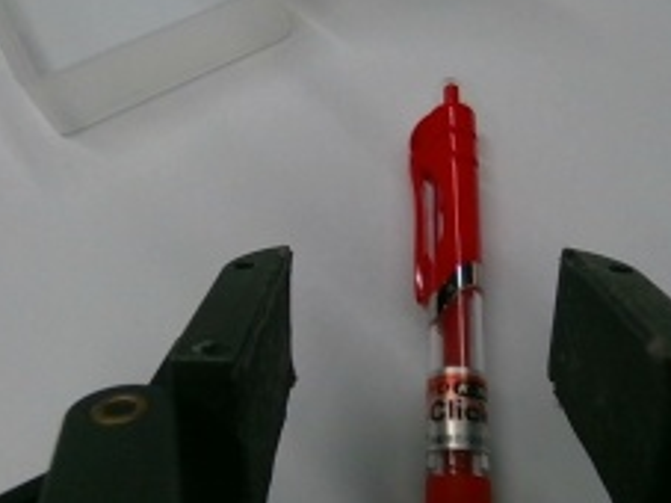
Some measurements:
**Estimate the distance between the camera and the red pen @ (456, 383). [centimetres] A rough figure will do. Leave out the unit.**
12

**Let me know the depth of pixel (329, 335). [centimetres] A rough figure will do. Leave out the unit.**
14

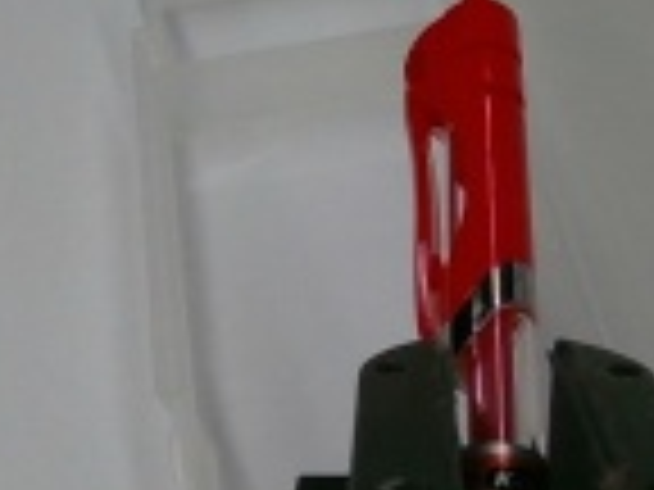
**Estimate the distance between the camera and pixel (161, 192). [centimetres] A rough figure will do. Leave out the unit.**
21

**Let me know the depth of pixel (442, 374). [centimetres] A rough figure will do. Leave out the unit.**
9

